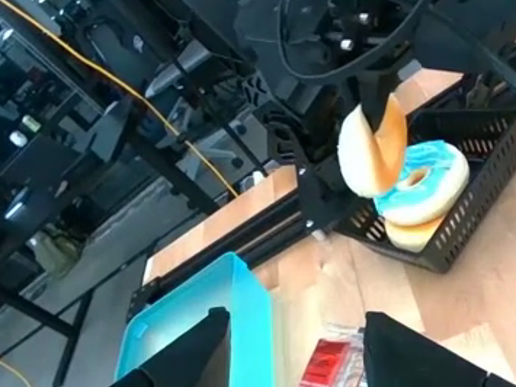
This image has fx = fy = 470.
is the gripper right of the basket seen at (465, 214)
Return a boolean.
False

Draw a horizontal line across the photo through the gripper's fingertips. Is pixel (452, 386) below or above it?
Below

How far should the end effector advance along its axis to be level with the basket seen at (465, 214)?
10.6 inches

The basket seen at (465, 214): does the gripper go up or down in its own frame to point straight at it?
Down

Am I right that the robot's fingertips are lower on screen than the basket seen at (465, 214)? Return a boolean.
True

